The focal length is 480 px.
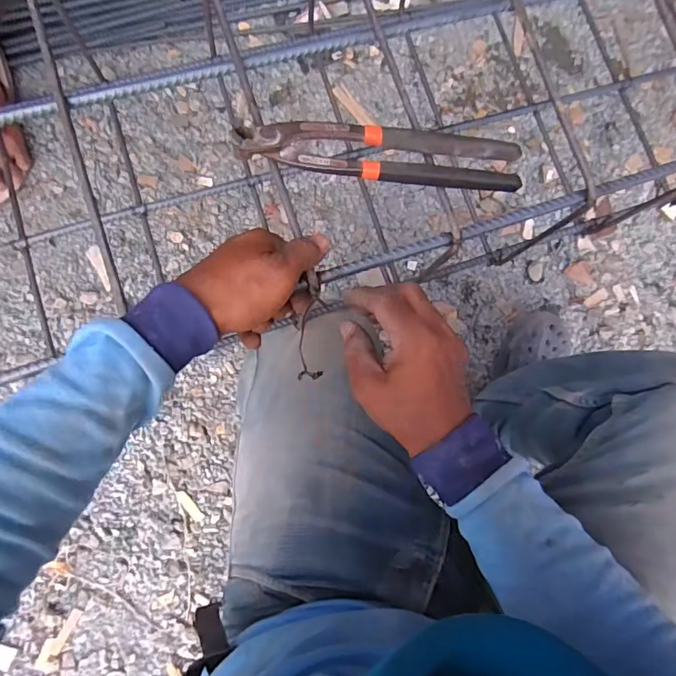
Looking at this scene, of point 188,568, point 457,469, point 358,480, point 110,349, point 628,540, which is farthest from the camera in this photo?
point 188,568

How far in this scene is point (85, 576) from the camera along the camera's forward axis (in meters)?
0.694

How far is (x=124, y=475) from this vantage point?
0.712 m

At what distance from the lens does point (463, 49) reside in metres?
0.839

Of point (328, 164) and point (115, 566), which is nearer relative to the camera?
point (328, 164)

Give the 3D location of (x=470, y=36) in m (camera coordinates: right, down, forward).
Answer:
(0.235, -0.532, 0.841)

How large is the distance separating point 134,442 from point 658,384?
660mm

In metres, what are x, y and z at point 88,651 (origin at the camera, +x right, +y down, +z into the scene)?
(-0.357, 0.448, 0.680)

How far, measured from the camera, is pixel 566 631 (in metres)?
0.286

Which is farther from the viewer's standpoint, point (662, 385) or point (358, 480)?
point (358, 480)

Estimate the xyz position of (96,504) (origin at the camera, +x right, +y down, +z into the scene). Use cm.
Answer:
(-35.9, 24.8, 70.8)

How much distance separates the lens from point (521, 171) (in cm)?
83.2

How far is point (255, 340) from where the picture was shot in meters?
0.373

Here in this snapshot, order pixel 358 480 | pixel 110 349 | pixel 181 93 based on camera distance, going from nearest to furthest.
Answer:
pixel 110 349 → pixel 358 480 → pixel 181 93

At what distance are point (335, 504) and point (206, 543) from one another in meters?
0.364

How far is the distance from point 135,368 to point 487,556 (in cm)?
25.6

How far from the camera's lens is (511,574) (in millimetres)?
309

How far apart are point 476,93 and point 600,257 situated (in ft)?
1.180

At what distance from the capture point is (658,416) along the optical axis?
13.87 inches

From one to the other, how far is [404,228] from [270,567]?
1.837 feet

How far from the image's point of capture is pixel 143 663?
2.246 feet

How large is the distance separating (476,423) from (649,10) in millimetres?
963

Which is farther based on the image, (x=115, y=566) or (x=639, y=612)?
(x=115, y=566)
